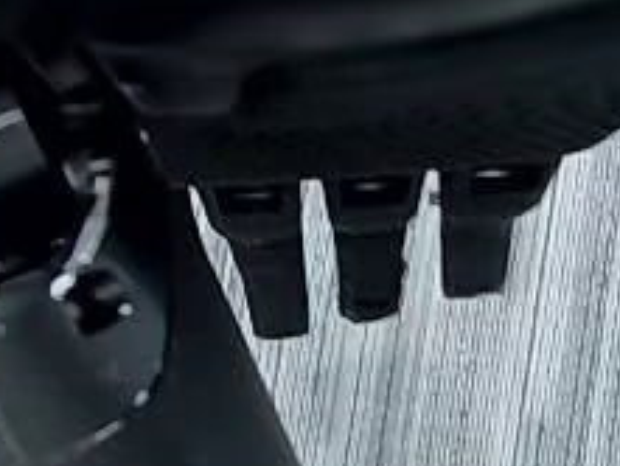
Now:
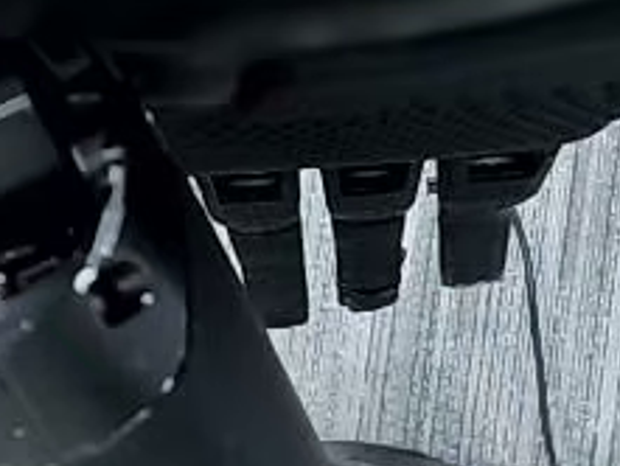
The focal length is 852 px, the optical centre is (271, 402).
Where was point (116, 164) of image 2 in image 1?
on the gripper
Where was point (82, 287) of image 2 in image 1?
moved
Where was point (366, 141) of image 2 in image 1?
on the gripper
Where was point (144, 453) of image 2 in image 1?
on the gripper
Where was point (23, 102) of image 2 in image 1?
on the gripper
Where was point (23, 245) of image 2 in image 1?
on the gripper
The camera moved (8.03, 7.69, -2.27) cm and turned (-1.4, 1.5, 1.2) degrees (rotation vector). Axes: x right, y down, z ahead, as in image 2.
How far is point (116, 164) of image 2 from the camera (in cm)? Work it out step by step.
In image 1: it moves with the camera, so can't triangulate
Depth ≈ 6.1 cm
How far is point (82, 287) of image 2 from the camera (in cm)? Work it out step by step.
In image 1: it moved, so can't triangulate
Depth ≈ 5.9 cm
